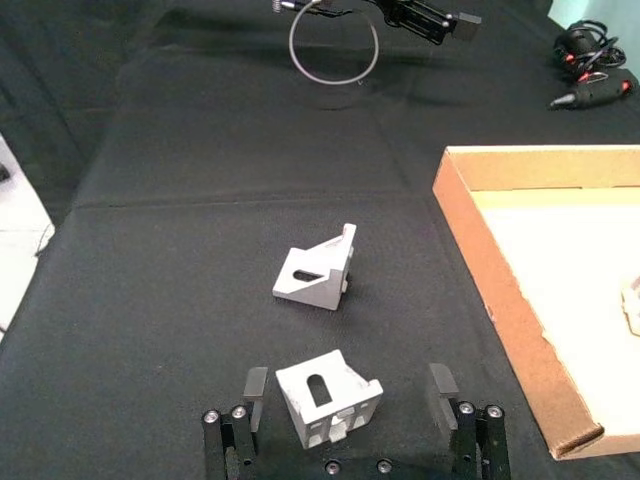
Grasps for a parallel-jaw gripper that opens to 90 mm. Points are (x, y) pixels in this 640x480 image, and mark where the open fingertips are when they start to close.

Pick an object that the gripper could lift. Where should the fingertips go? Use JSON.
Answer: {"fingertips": [[266, 420], [371, 372]]}

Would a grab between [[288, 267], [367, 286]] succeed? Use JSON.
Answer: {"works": true}

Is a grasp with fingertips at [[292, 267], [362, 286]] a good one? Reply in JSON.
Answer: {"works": true}

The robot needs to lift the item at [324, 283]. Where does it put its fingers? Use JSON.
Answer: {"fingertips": [[303, 329], [338, 231]]}

